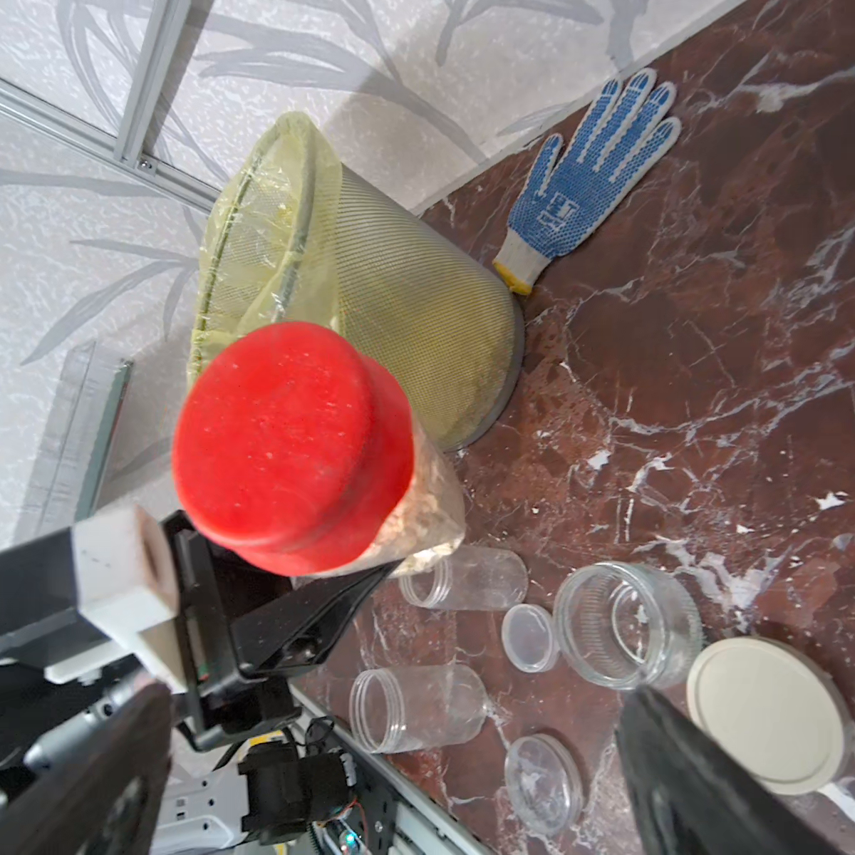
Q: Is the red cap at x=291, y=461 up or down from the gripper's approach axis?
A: up
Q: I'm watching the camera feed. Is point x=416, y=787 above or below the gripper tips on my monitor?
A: below
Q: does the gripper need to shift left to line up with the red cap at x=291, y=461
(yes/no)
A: yes
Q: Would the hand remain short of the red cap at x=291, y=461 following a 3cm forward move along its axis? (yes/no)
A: yes
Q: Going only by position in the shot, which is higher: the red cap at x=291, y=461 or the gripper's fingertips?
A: the red cap at x=291, y=461
